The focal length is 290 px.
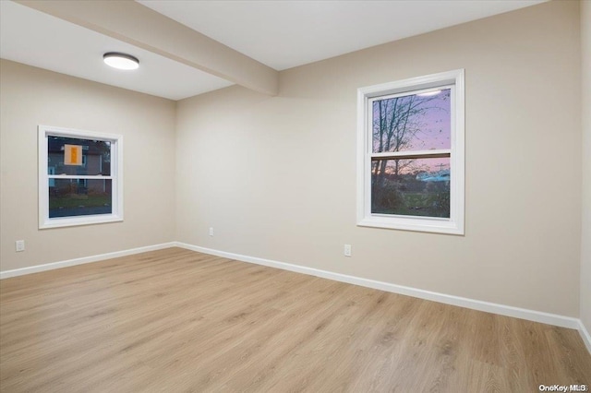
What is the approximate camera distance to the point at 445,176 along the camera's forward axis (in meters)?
3.02

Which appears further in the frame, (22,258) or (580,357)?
(22,258)

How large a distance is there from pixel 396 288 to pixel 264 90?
2.92m

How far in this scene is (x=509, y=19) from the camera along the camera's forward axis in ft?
8.39

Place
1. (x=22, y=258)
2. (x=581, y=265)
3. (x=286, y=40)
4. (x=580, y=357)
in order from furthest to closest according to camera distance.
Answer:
(x=22, y=258), (x=286, y=40), (x=581, y=265), (x=580, y=357)

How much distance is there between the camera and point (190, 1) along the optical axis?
2467 millimetres

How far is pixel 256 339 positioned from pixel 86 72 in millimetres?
4186

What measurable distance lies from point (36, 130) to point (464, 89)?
5.13 meters

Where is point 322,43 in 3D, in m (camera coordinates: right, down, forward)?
(0.30, -1.69, 3.20)

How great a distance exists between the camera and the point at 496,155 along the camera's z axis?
2.62 m

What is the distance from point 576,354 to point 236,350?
7.70 feet

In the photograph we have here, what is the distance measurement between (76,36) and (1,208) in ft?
7.65

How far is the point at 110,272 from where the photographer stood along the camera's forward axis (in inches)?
151

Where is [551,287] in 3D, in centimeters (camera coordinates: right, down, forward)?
(215, 76, 242)

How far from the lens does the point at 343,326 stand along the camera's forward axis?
2406mm

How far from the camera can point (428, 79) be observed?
2.92 m

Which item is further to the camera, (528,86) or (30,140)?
(30,140)

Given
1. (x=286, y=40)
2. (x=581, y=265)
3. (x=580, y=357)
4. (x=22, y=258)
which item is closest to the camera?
(x=580, y=357)

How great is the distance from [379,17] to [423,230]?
2104 mm

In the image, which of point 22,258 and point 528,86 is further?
point 22,258

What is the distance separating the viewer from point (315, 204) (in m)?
3.71

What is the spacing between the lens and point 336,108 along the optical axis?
351 cm

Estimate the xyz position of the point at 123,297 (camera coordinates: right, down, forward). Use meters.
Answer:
(-1.78, 1.05, 2.99)
